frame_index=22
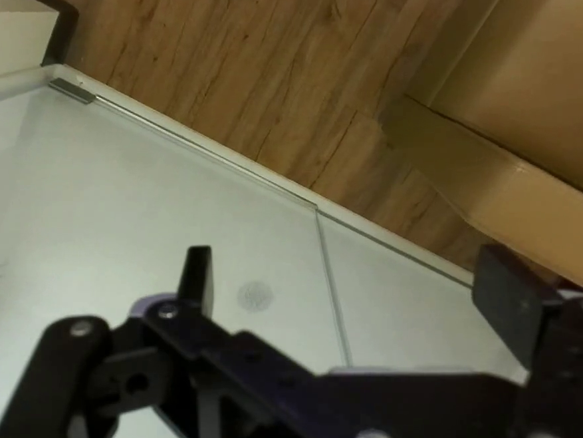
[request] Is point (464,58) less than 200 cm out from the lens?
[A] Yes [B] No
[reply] A
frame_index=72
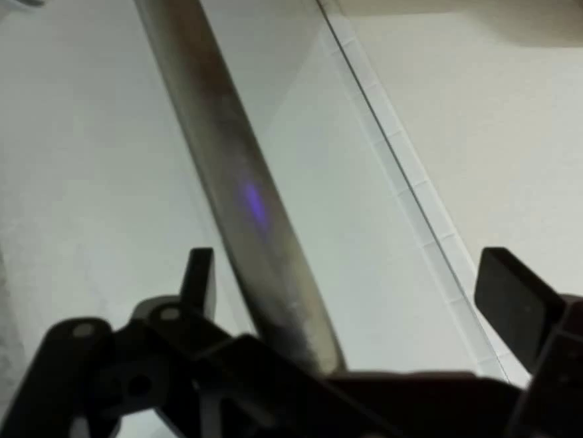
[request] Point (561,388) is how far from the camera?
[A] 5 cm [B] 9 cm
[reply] B
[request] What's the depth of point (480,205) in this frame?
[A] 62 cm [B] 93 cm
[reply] B
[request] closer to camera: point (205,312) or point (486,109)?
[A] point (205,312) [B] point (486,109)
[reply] A
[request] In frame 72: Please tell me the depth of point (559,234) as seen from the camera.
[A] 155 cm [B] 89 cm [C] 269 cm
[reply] B
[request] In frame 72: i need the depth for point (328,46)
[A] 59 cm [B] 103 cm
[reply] B
